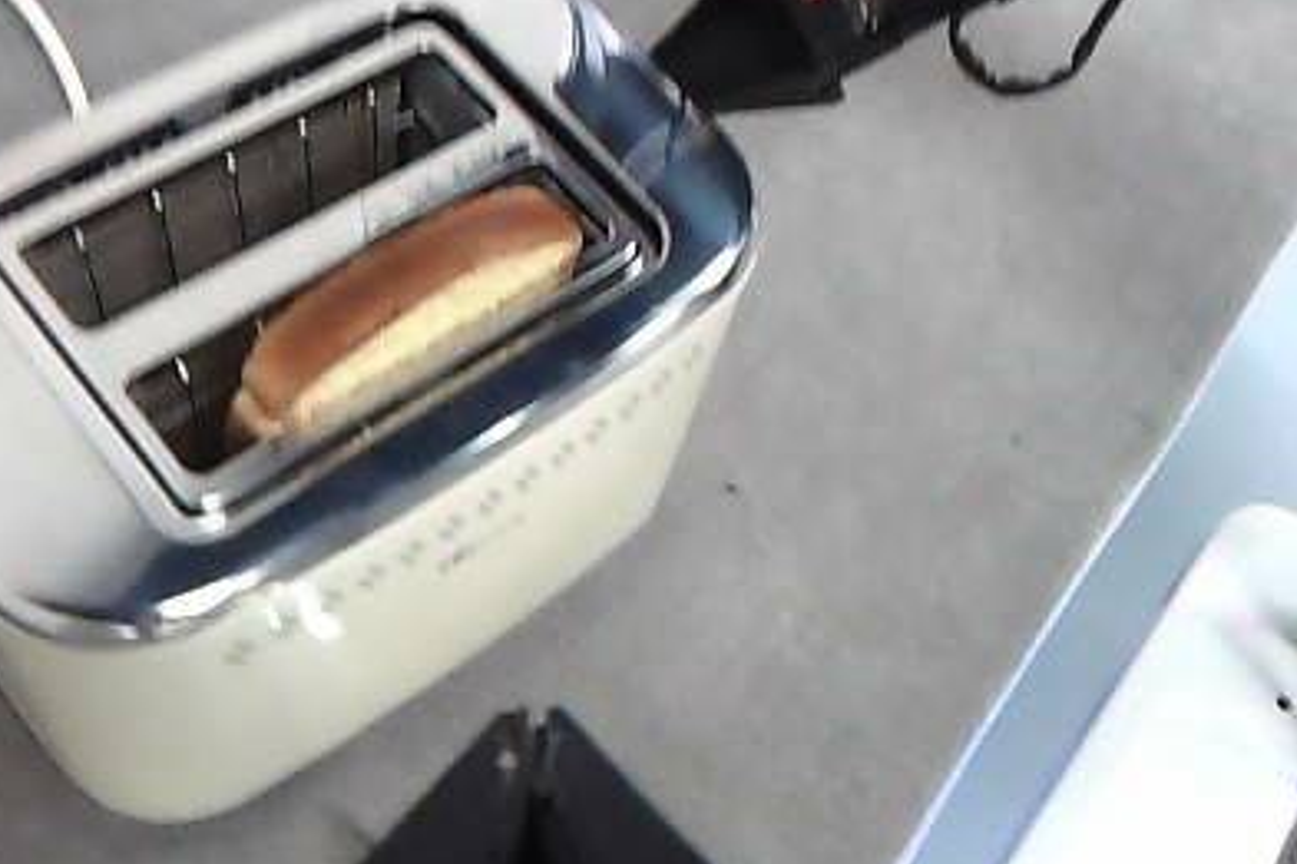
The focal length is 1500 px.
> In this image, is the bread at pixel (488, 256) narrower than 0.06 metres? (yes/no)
yes
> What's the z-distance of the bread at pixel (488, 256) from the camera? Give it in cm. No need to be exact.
I'd estimate 40 centimetres.
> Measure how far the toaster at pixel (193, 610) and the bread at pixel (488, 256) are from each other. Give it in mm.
roughly 124 millimetres
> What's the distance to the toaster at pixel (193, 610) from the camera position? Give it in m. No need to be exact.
0.35 metres or so.
